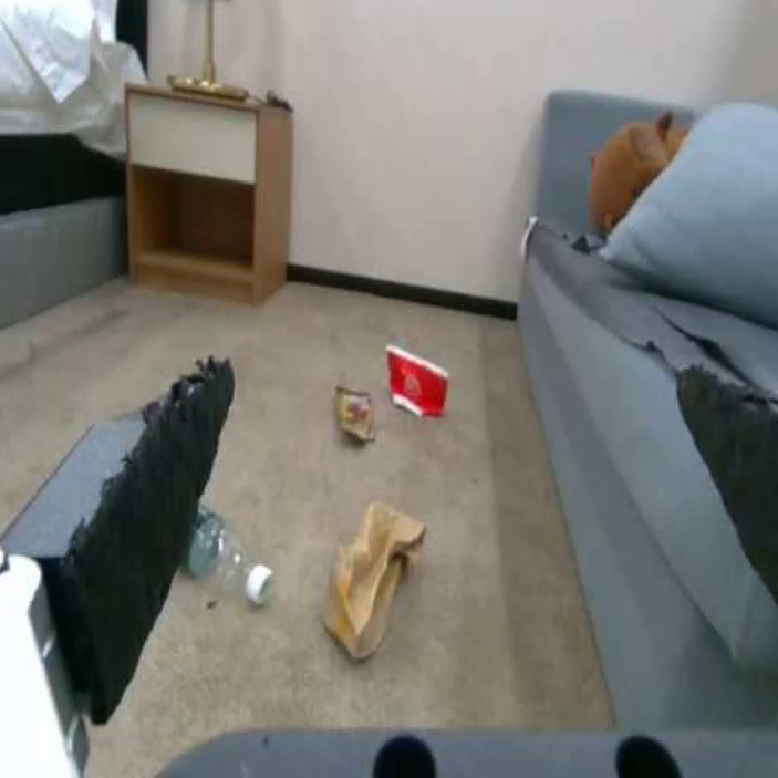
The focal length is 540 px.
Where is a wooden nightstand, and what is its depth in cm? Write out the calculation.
Pixel: (209, 159)
Endpoints: (127, 191), (288, 197)
Span in pixels = sqrt((288 - 127)^2 + (197 - 191)^2) = 161 px
Physical span ≈ 47.9 cm
Depth = focal length * physical span / span in pixels = 540 * 47.9 / 161 = 160.7 cm
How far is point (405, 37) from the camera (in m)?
1.747
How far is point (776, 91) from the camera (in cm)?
167.6
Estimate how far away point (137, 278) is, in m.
1.646
